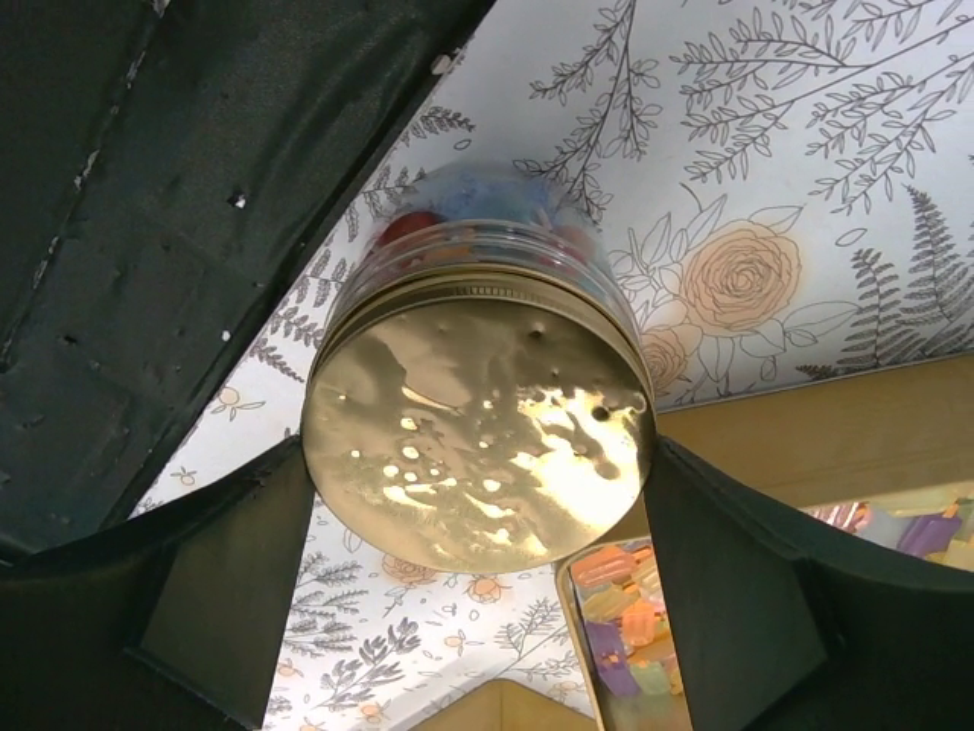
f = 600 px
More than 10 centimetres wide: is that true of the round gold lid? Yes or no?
No
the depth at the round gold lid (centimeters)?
13.1
